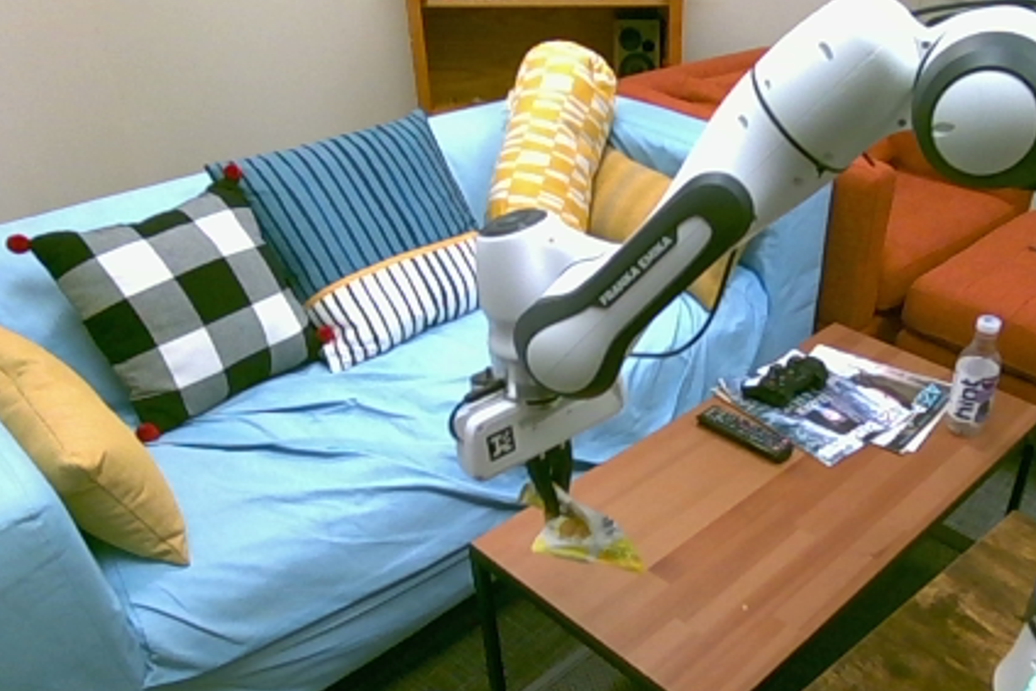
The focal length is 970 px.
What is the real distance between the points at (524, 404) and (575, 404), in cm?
6.9
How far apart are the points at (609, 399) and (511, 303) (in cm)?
19.6
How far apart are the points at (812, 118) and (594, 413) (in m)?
0.440
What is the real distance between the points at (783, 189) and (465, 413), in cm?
38.8
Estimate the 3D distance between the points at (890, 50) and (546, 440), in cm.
52.2
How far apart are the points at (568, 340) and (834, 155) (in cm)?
26.4
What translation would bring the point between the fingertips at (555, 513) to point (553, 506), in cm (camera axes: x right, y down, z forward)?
0.0, -1.0, -2.2
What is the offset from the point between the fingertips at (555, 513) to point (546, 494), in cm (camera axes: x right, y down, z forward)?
-0.7, -2.5, -3.7
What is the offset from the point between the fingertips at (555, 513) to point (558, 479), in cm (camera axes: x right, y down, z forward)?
0.6, -4.1, -3.3
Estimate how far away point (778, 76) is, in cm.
73.4
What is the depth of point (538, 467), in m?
1.047
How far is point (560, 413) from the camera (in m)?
1.031
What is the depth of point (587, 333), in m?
0.822
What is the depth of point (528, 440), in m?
1.014
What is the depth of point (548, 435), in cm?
103.0
